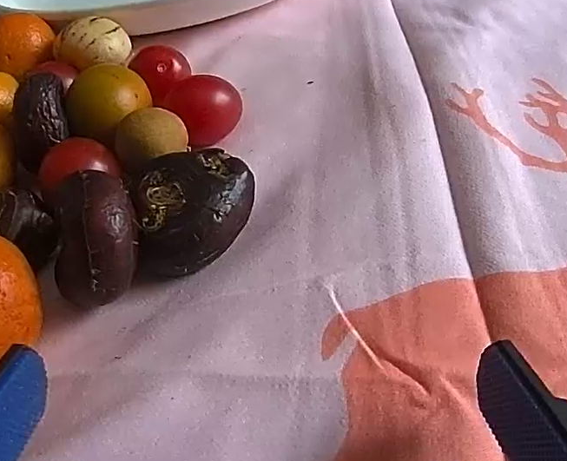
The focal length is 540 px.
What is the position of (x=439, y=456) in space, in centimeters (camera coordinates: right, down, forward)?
(3.8, 5.6, 12.0)

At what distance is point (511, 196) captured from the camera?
179 mm

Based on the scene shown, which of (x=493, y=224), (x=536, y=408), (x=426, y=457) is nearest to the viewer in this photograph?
(x=536, y=408)

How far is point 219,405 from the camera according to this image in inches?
5.24

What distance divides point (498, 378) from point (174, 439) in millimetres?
79

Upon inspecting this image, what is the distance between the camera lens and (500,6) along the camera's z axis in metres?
0.27

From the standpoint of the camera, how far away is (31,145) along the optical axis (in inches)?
7.43

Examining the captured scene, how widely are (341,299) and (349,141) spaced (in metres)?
0.07

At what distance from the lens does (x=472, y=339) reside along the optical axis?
14.2 cm

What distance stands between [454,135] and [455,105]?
0.067ft

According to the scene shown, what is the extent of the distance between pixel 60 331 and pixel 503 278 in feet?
0.45

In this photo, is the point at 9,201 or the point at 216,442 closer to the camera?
the point at 216,442

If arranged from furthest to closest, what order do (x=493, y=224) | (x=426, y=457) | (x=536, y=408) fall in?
(x=493, y=224) → (x=426, y=457) → (x=536, y=408)

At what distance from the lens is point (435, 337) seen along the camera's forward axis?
5.63 inches

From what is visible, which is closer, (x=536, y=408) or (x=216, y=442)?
(x=536, y=408)

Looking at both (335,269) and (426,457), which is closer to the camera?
(426,457)

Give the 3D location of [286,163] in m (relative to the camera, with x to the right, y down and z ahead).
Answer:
(0.001, -0.025, 0.201)

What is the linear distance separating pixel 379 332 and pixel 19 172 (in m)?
0.15

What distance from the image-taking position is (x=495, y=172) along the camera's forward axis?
187mm

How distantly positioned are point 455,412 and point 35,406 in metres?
0.10

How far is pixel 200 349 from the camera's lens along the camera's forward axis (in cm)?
14.6

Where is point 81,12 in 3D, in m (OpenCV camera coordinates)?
(-0.100, -0.107, 0.236)

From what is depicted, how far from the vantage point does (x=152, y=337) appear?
0.15 meters
